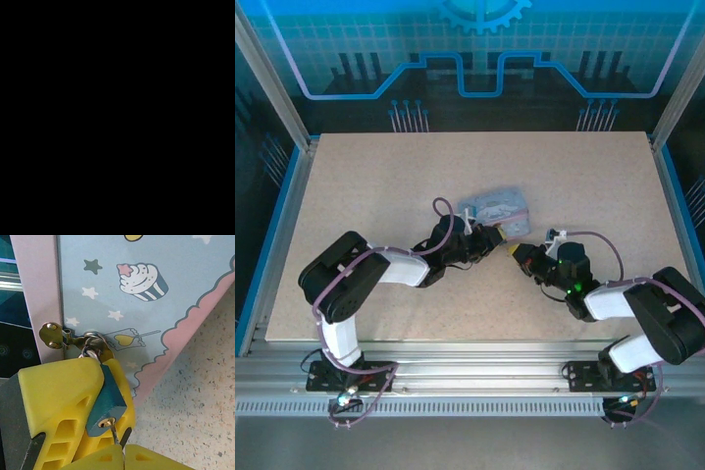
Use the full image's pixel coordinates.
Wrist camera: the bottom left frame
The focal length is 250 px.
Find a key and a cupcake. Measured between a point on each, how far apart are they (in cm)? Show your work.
Key: pixel (115, 433), depth ≈ 11.8 cm
Cupcake: pixel (144, 281), depth ≈ 9.3 cm
Difference across the image ≈ 6.5 cm
Depth difference = 11.8 - 9.3 = 2.5 cm
Distance = sqrt(difference across the image^2 + depth difference^2) = sqrt(6.5^2 + 2.5^2) = 7.0 cm
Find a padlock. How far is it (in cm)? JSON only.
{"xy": [105, 404], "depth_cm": 10.6}
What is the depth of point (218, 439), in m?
0.172
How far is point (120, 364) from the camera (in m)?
0.132
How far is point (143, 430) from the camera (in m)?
0.290
